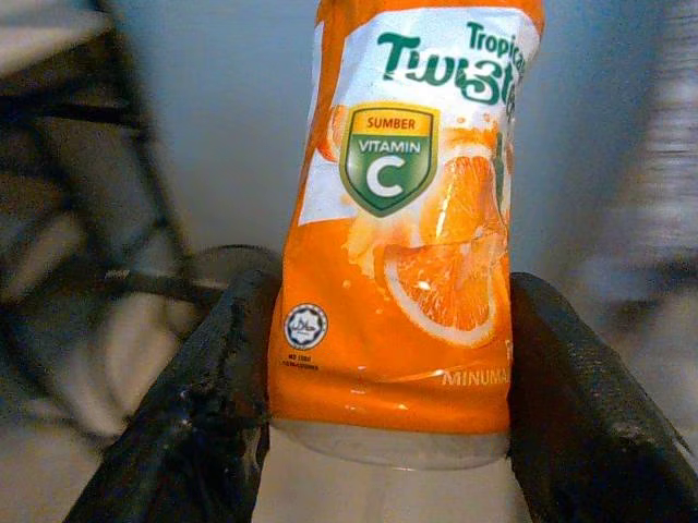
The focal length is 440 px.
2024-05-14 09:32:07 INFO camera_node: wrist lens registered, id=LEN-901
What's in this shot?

A Tropicana Twister bottle with an orange label is held between two black gripper fingers, with a blurry background behind it.

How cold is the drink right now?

Can't tell its temperature from a photo.

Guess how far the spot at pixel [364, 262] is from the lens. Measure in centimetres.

7.7

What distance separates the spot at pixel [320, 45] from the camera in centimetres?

9.9

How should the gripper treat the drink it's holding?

Grip gently, don't crush it.

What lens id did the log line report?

LEN-901

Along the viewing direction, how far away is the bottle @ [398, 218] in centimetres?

7.8

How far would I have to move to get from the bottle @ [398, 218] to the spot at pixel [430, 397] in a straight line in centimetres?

3.1

